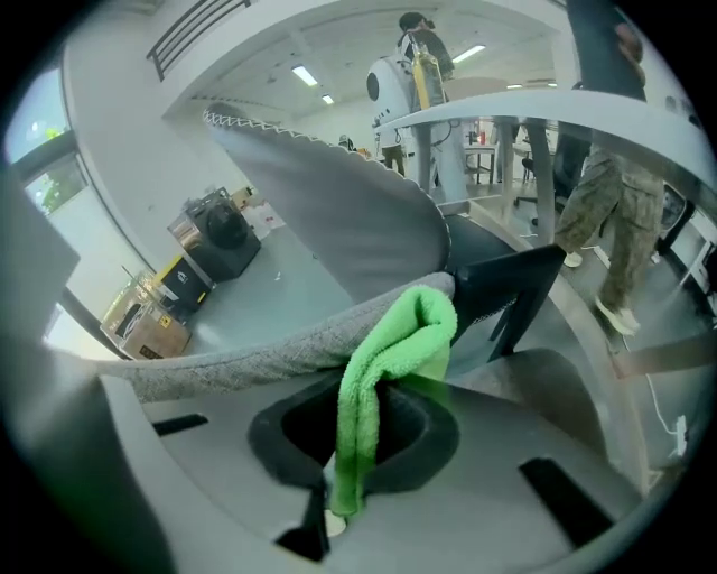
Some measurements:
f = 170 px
Of the surface at x=266, y=334 and the cloth seen at x=398, y=335, the shallower in depth is the cloth seen at x=398, y=335.
Of the surface at x=217, y=269 and the surface at x=210, y=240, the shallower in depth is the surface at x=210, y=240.
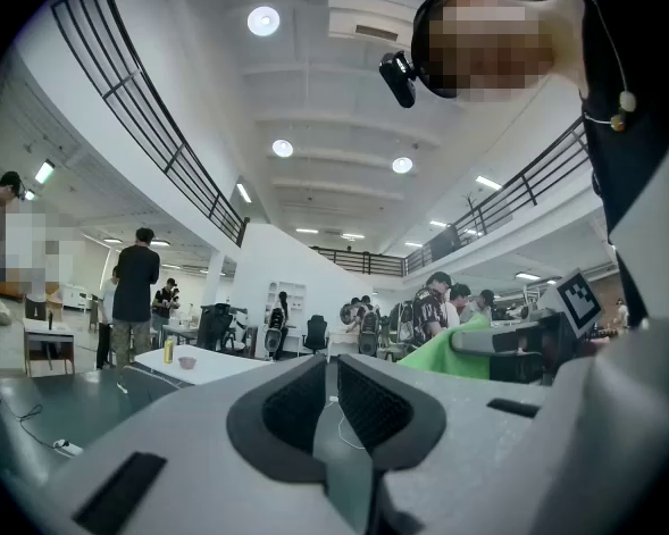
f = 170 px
Of the worktop seen at x=207, y=366 and the surface at x=333, y=174, the shallower in depth is the worktop seen at x=207, y=366.
Of the surface at x=454, y=262 and the surface at x=419, y=173, the shallower in depth is the surface at x=454, y=262.
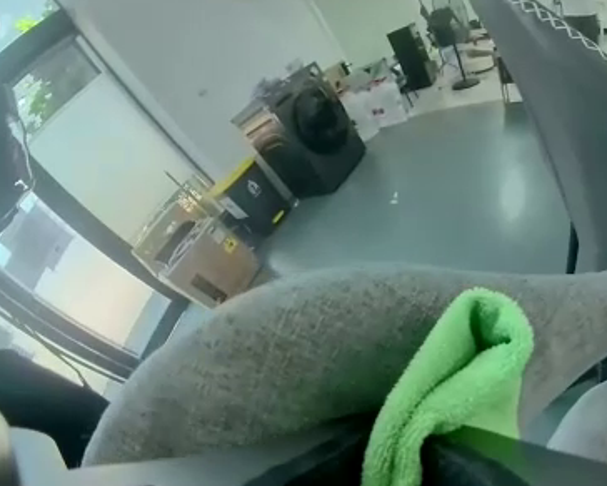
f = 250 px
Of the surface at x=316, y=236 and the folded green cloth seen at x=434, y=415, the shallower in depth is the folded green cloth seen at x=434, y=415.
Of the surface at x=451, y=177 and the surface at x=232, y=248, the shallower in depth is the surface at x=451, y=177.
